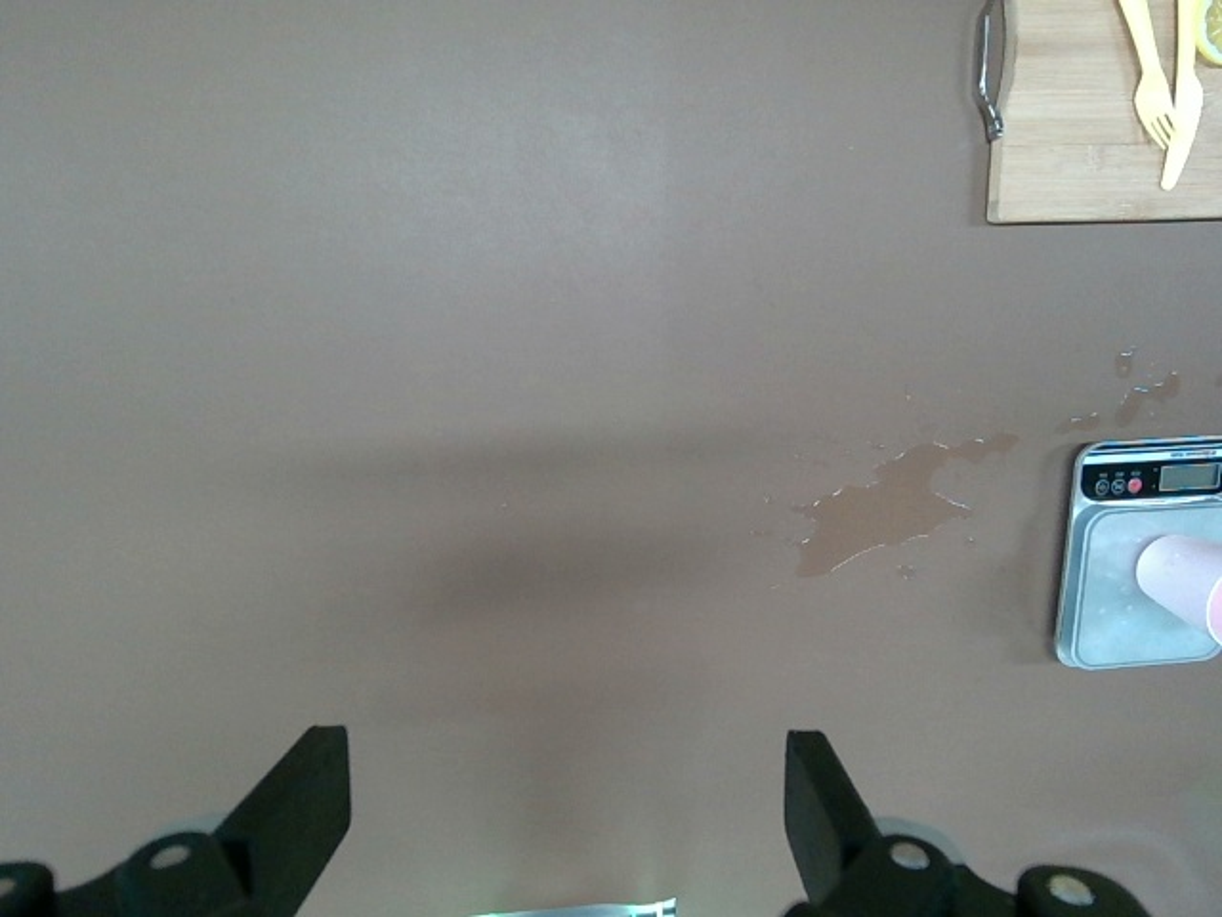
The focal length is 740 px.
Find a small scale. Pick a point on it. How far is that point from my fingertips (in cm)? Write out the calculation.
Where the fingertips would meet: at (570, 746), depth ~ 16.4 cm
Small scale: at (1142, 491), depth ~ 61.6 cm
Ahead = object depth - fingertip depth = 61.6 - 16.4 = 45.2 cm
Right of the fingertips ~ 45.2 cm
Down from the fingertips ~ -4.1 cm
Total distance = sqrt(ahead**2 + right**2 + down**2) = sqrt(45.2**2 + 45.2**2 + (-4.1)**2) = 64.1 cm
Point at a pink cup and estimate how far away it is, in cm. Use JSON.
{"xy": [1177, 564], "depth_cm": 57.9}
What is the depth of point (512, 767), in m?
0.641
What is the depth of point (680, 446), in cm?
59.0
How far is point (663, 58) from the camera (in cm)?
52.4
